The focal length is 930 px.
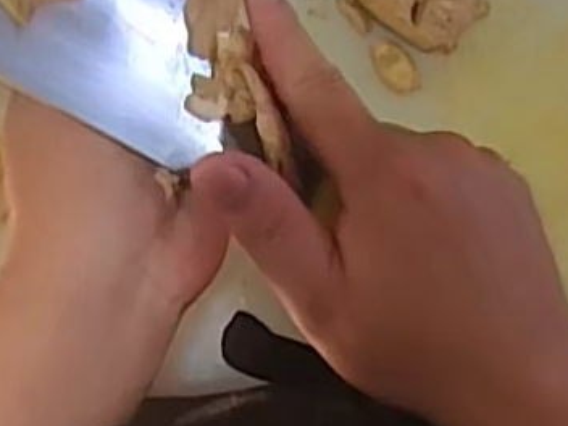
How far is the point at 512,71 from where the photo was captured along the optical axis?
491 mm

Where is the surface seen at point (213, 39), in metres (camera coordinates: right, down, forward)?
(-0.022, -0.055, 0.290)

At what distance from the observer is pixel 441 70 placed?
0.49 m

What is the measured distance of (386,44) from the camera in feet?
1.60

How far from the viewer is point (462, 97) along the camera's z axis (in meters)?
0.49

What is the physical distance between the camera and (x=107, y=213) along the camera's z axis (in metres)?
0.28

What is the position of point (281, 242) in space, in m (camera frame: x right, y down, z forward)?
(0.000, 0.009, 0.280)

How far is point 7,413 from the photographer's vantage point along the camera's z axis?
27.9cm

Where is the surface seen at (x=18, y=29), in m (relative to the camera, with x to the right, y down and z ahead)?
(-0.072, -0.050, 0.253)

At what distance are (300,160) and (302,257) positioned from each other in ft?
0.13

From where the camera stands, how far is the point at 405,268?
27.5 centimetres

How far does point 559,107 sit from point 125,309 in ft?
0.97

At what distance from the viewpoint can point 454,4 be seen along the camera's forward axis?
1.532ft

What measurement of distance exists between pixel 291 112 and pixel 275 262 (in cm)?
4.9

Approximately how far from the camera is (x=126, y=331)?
293 mm

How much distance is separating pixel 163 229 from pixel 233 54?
0.06 metres
